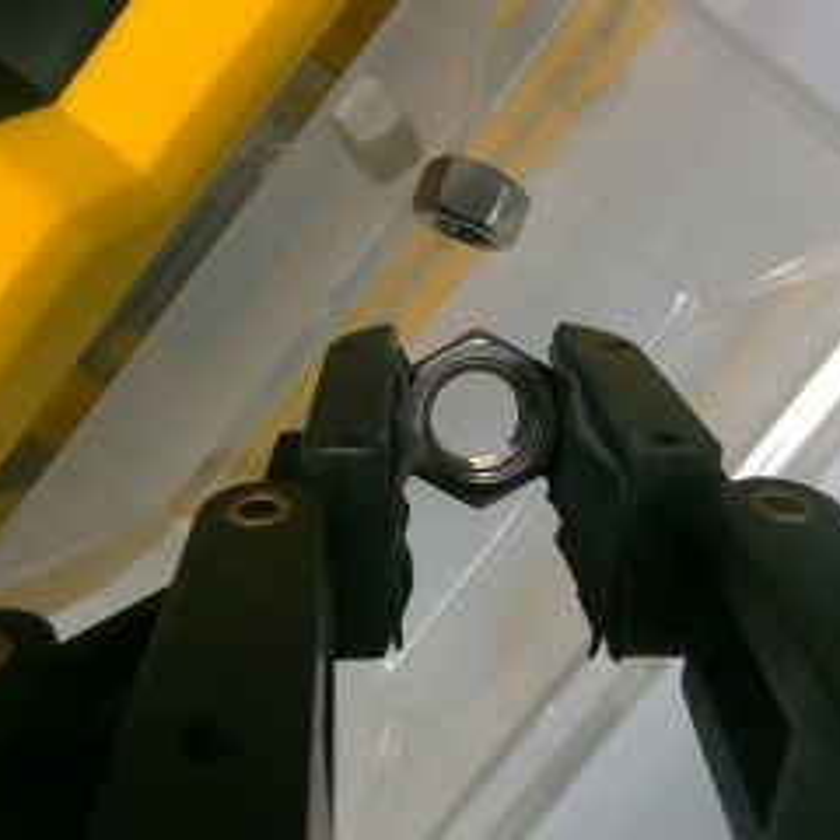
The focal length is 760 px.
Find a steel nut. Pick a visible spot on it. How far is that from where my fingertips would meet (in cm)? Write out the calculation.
Where the fingertips would meet: at (495, 433), depth ≈ 11.2 cm
Steel nut: at (470, 201), depth ≈ 15.1 cm
Ahead = object depth − fingertip depth = 15.1 − 11.2 = 3.9 cm
Right of the fingertips ≈ -0.1 cm
Down from the fingertips ≈ -4.6 cm
Straight-line distance = √(ahead² + right² + down²) = √(3.9² + (-0.1)² + (-4.6)²) = 6.0 cm
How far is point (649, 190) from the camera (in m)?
0.39
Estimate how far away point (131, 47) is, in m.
0.08
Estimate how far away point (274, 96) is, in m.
0.09
